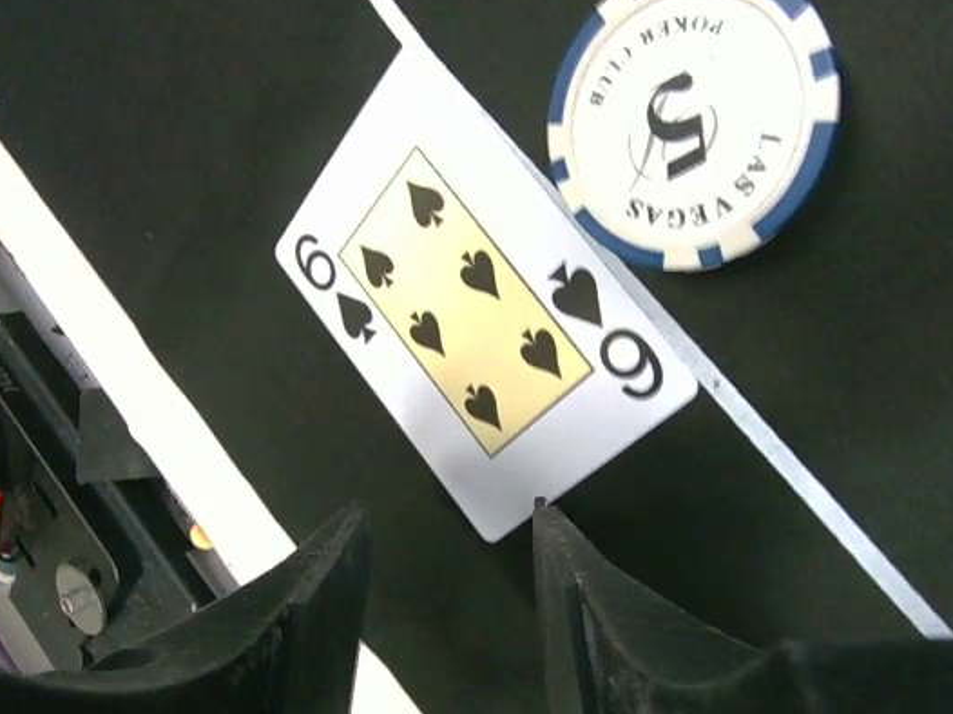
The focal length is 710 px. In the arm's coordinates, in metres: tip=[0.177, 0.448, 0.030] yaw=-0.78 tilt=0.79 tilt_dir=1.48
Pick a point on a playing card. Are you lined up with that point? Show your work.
Playing card: pixel (464, 296)
Where the gripper would land if it went straight down: (485, 500)
Error right in the image ≈ -0.003 m
Error up in the image ≈ 0.046 m
Image right, in the arm's axes = (cos(yaw), sin(yaw)) = (cos(-0.78), sin(-0.78)) = (0.711, -0.703)
Image up, in the arm's axes = (-sin(yaw), cos(yaw)) = (0.703, 0.711)
Move = error right × image right + error up × image up = -0.003 × (0.711, -0.703) + 0.046 × (0.703, 0.711) = (0.030, 0.035) m
New position = tip + move = (0.177, 0.448) + (0.030, 0.035) = (0.207, 0.483) m
Distance to move = √(0.030² + 0.035²) = 0.046 m
Lined up (within 0.02 m)? 0.046 ≥ 0.02, so no
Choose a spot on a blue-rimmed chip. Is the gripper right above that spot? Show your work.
Blue-rimmed chip: pixel (694, 115)
Where the gripper would land if it went straight down: (485, 500)
Error right in the image ≈ 0.048 m
Error up in the image ≈ 0.075 m
Image right, in the arm's axes = (cos(yaw), sin(yaw)) = (cos(-0.78), sin(-0.78)) = (0.711, -0.703)
Image up, in the arm's axes = (-sin(yaw), cos(yaw)) = (0.703, 0.711)
Move = error right × image right + error up × image up = 0.048 × (0.711, -0.703) + 0.075 × (0.703, 0.711) = (0.087, 0.020) m
New position = tip + move = (0.177, 0.448) + (0.087, 0.020) = (0.264, 0.468) m
Distance to move = √(0.087² + 0.020²) = 0.089 m
Lined up (within 0.02 m)? 0.089 ≥ 0.02, so no
